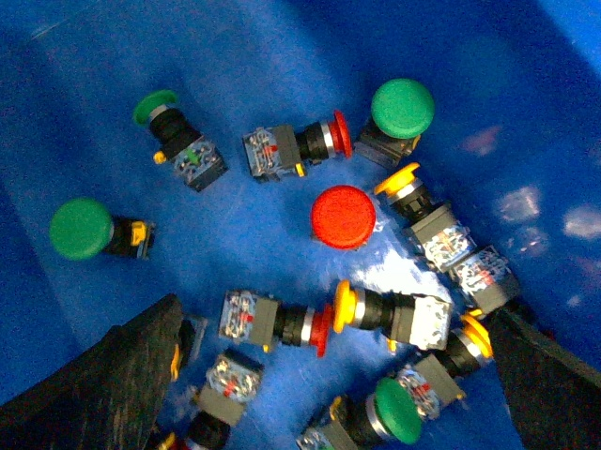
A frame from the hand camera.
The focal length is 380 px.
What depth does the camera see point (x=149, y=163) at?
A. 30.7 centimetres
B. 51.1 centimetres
A
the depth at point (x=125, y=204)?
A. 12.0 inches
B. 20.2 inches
A
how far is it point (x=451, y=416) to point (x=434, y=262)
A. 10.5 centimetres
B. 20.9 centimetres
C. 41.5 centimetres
A
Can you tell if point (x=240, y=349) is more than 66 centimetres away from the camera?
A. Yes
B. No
B
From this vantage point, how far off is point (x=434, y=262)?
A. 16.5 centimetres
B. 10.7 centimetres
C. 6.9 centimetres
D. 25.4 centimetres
D
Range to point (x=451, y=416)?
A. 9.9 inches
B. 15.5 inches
A
